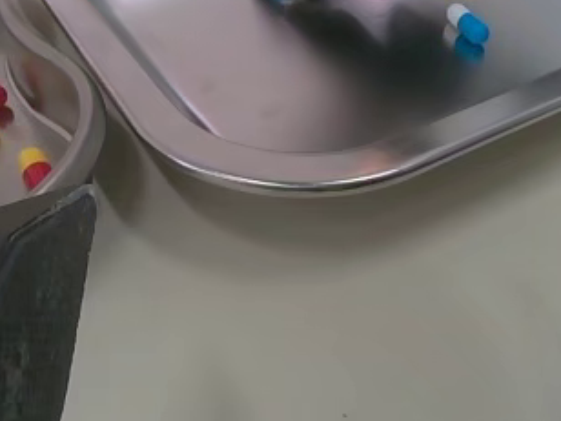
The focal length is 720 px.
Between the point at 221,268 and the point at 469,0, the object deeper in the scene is the point at 469,0.
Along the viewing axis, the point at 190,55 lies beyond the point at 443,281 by 0.070 meters.
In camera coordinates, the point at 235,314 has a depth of 0.155 meters.
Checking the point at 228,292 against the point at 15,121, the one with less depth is the point at 228,292.
